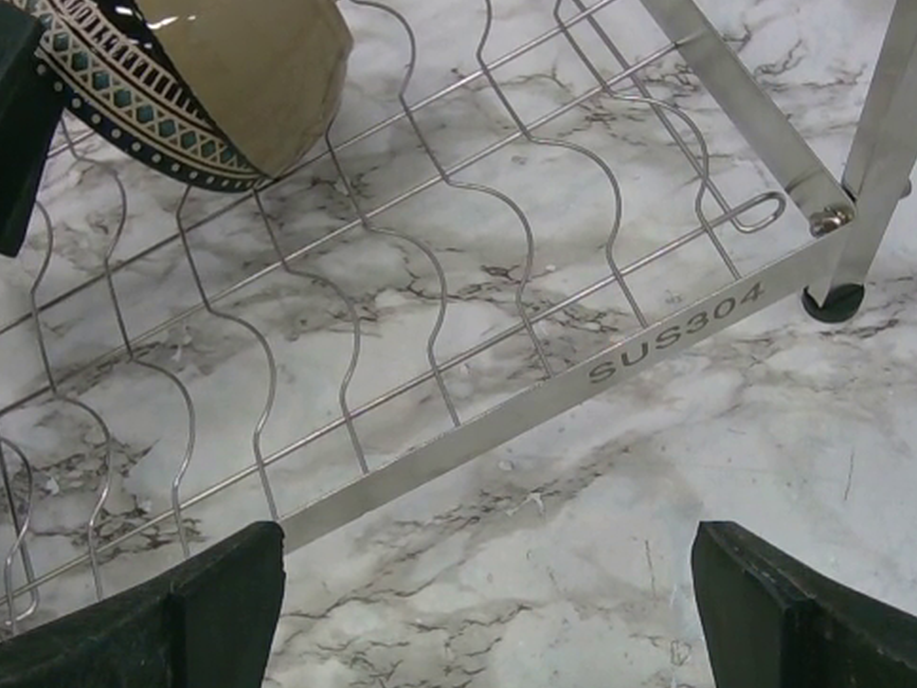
The off-center distance of the rack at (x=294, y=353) from the gripper centerline is 0.098 meters left.
Along the tool axis, the rack sits beyond the tool tip by 0.178 meters.
